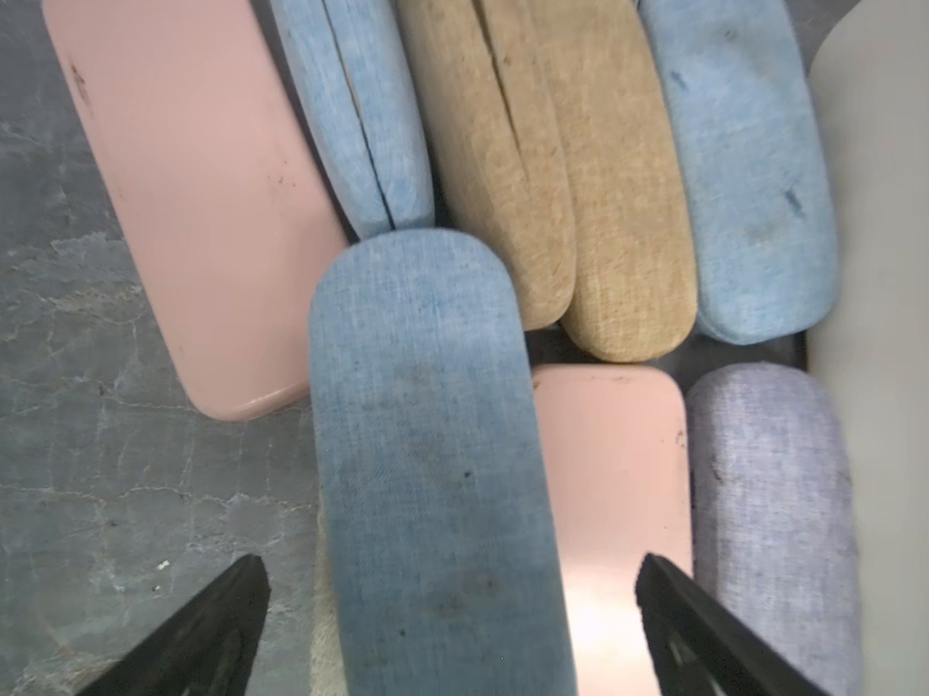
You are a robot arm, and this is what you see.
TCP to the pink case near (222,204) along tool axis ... 8.1 centimetres
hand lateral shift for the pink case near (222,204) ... left 8.0 centimetres
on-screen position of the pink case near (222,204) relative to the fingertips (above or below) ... above
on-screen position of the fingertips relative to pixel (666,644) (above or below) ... above
